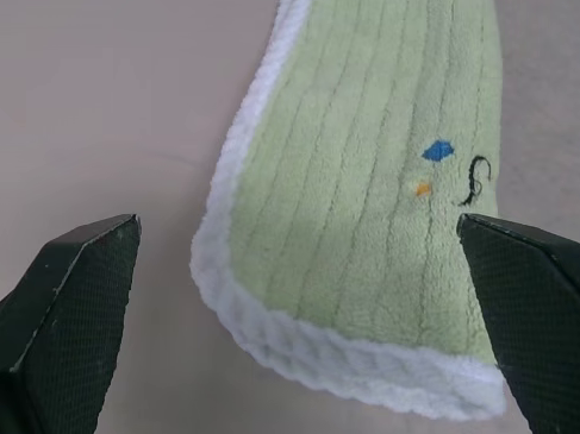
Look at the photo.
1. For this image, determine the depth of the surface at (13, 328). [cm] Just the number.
5.9
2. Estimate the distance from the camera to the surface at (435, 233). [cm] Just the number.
15.7
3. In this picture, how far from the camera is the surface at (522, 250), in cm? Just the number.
8.3
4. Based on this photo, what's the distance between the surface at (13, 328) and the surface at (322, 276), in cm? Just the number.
10.3
